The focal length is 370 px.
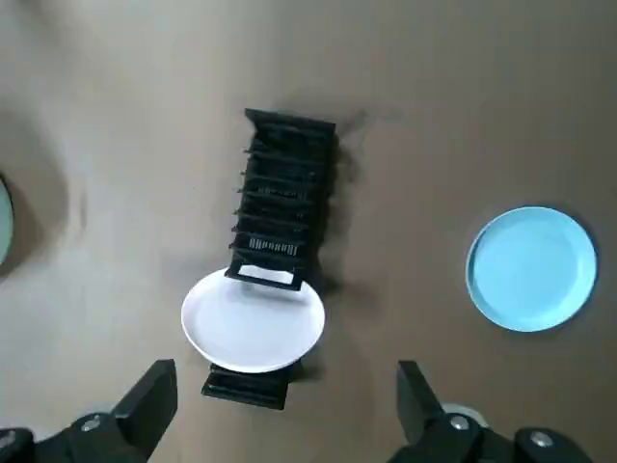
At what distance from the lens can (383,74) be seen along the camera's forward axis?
1.750 feet

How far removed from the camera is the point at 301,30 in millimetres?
531

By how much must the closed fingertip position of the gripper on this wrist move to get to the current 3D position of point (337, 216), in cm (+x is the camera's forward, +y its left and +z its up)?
(40.2, -5.0, 7.9)

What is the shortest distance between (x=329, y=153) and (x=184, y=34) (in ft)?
0.895

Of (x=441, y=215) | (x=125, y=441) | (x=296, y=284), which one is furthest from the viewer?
(x=441, y=215)

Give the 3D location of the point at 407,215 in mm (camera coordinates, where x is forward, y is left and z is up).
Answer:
(553, -144, 26)

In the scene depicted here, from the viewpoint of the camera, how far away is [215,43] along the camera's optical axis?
0.538 metres

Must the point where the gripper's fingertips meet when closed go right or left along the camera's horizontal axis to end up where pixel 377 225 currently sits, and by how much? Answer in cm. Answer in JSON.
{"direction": "right", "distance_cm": 10.9}

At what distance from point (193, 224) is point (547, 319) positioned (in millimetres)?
548

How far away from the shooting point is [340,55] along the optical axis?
53.3 centimetres

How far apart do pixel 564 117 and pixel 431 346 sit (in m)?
0.385

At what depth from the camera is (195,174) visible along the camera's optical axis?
55.9 cm

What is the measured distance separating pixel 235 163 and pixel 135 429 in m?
0.480

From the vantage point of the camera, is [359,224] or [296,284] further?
[359,224]

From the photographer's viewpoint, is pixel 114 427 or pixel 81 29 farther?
pixel 81 29

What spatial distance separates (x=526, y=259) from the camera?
1.798 ft

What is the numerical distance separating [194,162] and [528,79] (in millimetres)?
497

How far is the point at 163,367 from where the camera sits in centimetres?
13.0

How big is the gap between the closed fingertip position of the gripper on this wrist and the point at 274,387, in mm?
415

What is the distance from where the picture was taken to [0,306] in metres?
0.591

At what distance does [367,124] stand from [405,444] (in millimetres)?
498

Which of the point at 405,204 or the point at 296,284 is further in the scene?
the point at 405,204

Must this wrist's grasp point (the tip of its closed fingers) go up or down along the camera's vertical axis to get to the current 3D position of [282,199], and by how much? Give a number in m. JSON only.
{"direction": "up", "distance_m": 0.101}

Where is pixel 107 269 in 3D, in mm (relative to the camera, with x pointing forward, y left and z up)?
(579, 316, -57)

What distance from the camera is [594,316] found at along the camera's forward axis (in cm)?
55.4

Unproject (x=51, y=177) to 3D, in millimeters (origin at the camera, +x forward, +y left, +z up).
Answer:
(567, 396, 86)

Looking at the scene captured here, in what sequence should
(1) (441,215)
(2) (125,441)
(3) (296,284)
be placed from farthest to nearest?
(1) (441,215) > (3) (296,284) > (2) (125,441)
